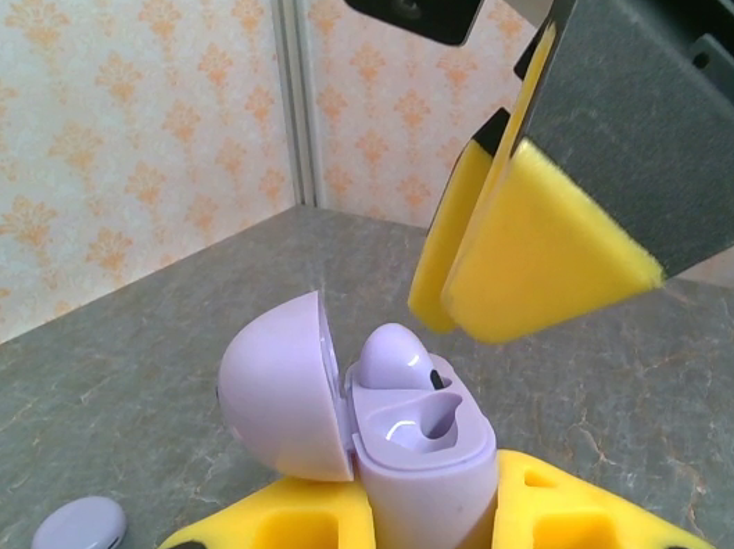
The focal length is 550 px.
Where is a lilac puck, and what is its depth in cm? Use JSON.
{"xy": [82, 531], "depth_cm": 32.5}
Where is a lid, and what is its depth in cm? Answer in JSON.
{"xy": [280, 398], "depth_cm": 6.9}
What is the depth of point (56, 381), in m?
0.482
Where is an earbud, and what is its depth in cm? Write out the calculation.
Position in the image: (394, 361)
Edges: (360, 356), (429, 356)
Size in pixels = 429 - 360 = 69 px
Actual size ~ 1.2 cm
Depth = focal length * actual size / size in pixels = 550 * 1.2 / 69 = 9.6 cm
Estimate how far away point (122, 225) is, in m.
0.657
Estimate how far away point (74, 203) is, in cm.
60.2
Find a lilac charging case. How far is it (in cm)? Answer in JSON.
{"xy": [419, 448], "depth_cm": 7.9}
